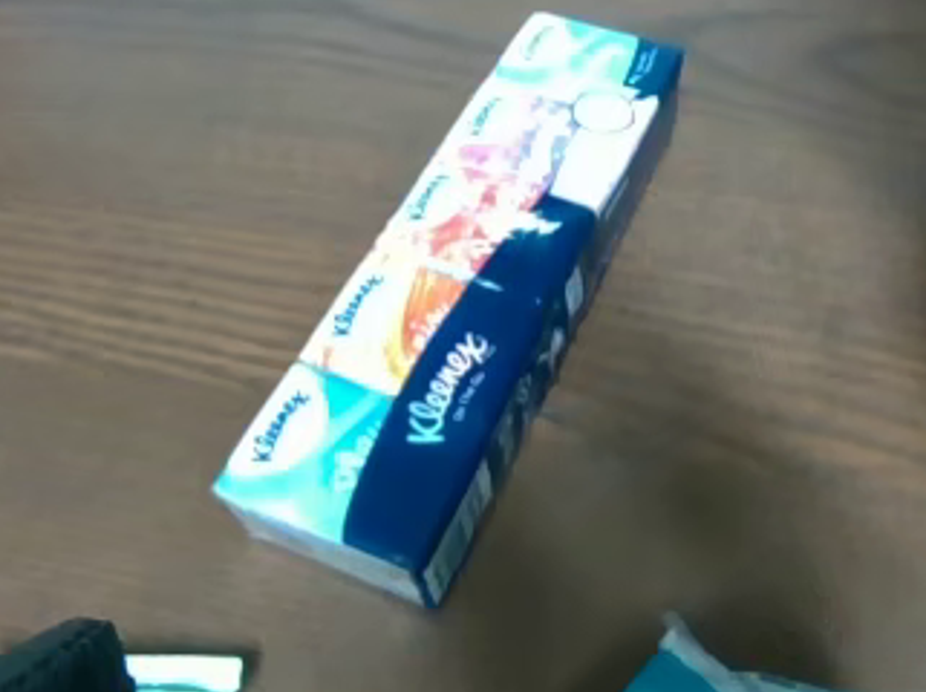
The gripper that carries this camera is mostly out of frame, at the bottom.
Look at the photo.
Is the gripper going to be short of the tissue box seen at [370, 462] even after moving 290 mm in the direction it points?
nope
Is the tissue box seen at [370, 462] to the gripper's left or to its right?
left
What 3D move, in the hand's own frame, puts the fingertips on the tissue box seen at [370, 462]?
left by 64 mm / down by 95 mm / forward by 184 mm
